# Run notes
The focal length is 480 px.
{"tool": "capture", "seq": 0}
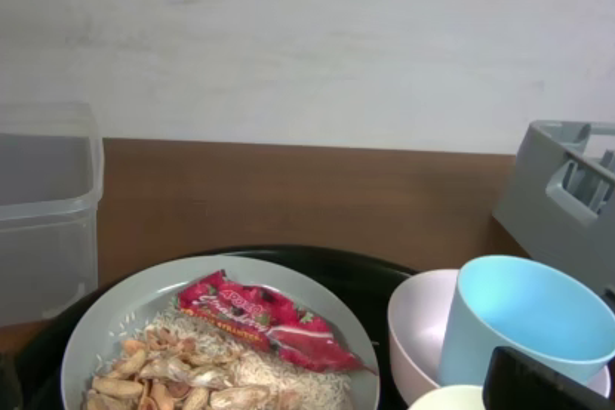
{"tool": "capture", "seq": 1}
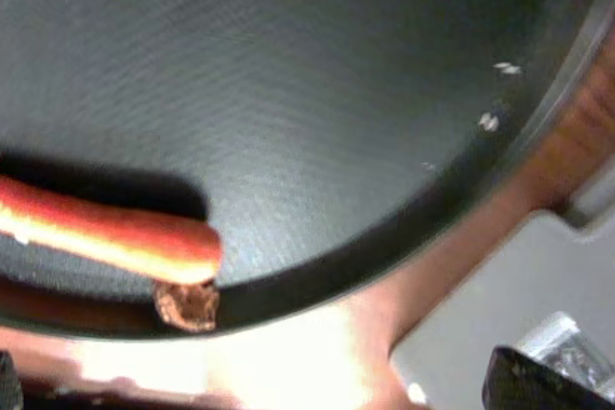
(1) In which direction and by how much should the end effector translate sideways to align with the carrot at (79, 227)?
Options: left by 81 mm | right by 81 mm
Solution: left by 81 mm
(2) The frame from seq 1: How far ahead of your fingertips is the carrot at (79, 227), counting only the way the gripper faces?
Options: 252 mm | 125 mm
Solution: 125 mm
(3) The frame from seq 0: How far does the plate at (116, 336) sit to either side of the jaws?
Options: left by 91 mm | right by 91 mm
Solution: left by 91 mm
